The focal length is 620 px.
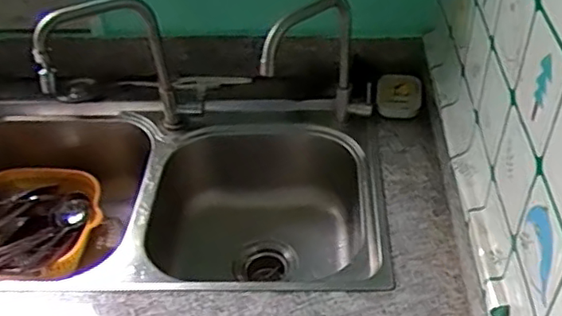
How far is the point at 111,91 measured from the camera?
3.776 feet

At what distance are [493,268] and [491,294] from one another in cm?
3.3

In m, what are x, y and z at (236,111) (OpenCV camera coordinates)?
(-0.078, -0.081, 1.101)

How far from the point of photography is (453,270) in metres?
0.810

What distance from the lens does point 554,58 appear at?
1.751ft

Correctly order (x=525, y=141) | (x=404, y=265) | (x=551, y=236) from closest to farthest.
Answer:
(x=551, y=236), (x=525, y=141), (x=404, y=265)

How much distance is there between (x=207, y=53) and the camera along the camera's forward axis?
112.6cm

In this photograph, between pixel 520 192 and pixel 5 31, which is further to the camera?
pixel 5 31

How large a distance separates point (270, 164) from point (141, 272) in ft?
1.050

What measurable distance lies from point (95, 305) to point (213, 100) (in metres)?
0.442

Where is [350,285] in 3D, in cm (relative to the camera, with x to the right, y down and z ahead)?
(9.1, 16.5, 80.3)

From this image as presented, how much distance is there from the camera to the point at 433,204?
899mm

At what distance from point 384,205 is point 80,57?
0.616 m

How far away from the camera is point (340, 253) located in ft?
3.512

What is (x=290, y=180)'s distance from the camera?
43.80 inches

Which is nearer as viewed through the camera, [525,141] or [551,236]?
[551,236]

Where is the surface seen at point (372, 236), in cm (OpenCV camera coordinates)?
(12.9, 11.0, 87.4)

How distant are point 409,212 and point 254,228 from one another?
1.080 feet

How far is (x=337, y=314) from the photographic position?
771 mm

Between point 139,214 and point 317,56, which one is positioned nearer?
point 139,214

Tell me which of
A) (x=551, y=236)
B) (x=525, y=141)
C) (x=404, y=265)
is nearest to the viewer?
(x=551, y=236)

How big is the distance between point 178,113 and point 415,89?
0.411 metres

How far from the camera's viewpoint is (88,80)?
1168mm
